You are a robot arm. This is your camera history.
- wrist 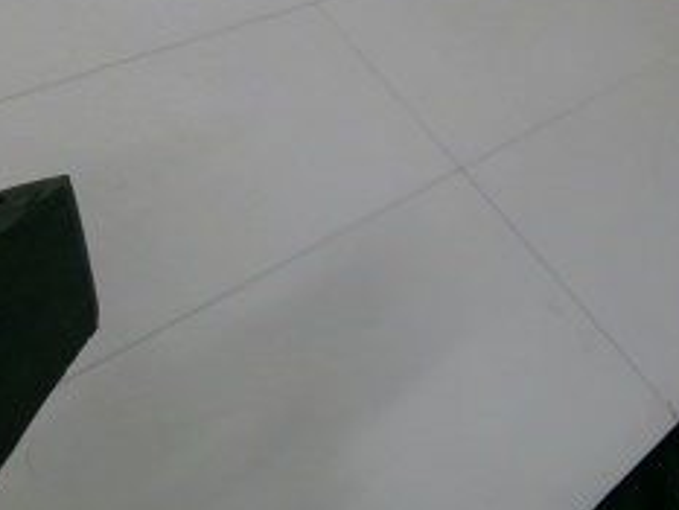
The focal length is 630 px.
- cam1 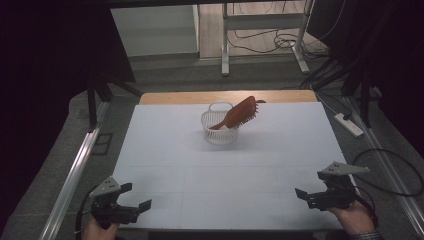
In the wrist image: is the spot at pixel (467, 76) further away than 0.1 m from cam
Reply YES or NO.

YES.

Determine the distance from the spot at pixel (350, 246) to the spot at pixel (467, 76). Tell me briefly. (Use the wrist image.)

About 0.097 m.

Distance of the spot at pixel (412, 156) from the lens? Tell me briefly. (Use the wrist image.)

The spot at pixel (412, 156) sits about 0.225 m away.

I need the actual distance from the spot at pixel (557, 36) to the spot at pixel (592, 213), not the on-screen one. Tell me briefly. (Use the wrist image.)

Straight line: 0.094 m.

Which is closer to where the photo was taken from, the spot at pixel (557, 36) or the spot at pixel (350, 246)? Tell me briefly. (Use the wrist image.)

The spot at pixel (350, 246), by the look of it.

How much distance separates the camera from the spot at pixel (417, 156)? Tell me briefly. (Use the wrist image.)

I'd estimate 0.225 m.

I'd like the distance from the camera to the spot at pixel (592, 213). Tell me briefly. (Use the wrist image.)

Roughly 0.230 m from the viewpoint.

